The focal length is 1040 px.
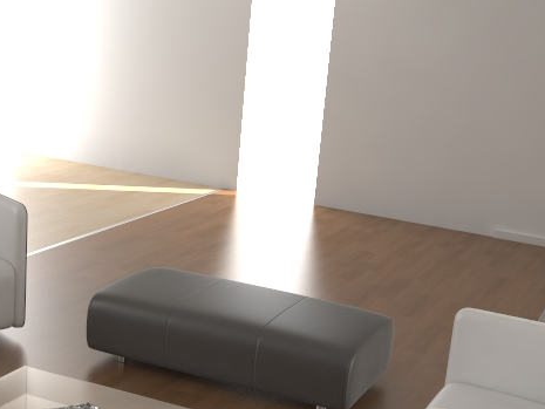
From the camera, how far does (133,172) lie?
30.0 ft

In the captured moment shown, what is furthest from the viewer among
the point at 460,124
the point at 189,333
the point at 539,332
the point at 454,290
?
the point at 460,124

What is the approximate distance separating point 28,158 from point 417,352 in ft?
16.8

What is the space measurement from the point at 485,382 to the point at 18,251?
2.27 meters

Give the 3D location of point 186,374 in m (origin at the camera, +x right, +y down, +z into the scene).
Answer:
(-0.39, 0.78, 4.73)

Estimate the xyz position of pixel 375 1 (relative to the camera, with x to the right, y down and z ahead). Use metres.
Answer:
(0.79, -1.55, 8.08)

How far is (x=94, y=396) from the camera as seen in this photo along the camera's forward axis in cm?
366

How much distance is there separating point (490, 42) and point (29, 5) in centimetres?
409

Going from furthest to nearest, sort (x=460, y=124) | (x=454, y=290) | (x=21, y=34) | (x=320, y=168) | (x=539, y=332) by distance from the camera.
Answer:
(x=21, y=34)
(x=320, y=168)
(x=460, y=124)
(x=454, y=290)
(x=539, y=332)

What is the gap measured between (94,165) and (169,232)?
2308 millimetres

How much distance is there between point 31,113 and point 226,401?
18.6ft

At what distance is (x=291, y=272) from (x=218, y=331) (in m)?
2.09

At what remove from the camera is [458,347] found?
3.90 m

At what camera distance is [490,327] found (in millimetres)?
3834

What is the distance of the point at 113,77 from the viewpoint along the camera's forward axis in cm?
911

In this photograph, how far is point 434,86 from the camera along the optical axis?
26.3 feet

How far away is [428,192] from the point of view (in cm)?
816

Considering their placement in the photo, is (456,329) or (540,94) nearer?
(456,329)

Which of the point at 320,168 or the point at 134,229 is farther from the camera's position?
the point at 320,168

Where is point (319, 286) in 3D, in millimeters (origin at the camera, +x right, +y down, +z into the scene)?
(285, 499, 6286)

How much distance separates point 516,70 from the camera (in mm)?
7749

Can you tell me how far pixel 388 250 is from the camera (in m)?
7.31

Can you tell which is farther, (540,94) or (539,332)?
(540,94)
